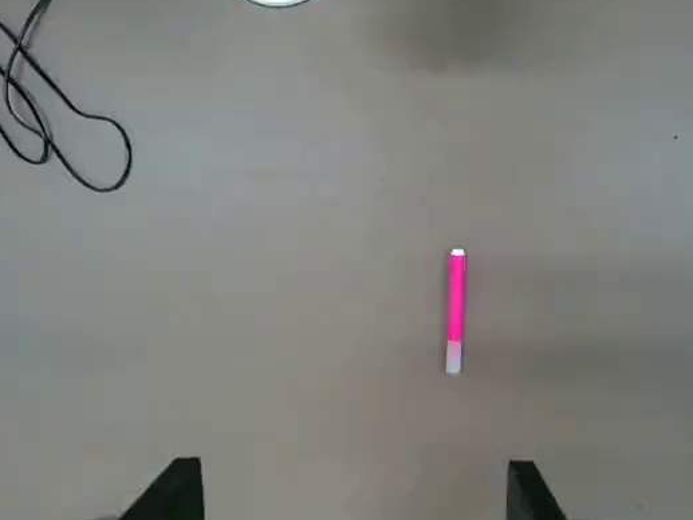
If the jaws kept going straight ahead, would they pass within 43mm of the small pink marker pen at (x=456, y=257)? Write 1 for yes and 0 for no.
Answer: 0
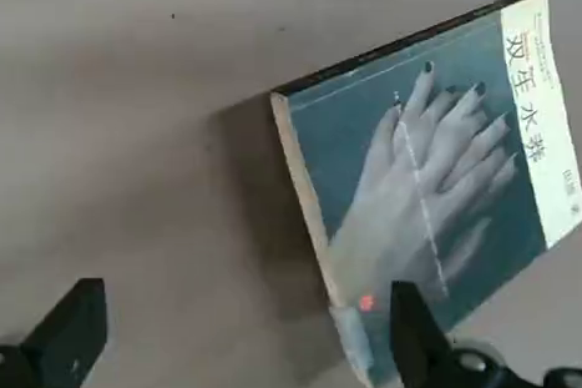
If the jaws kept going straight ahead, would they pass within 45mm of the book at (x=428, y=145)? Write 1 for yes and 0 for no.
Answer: 0
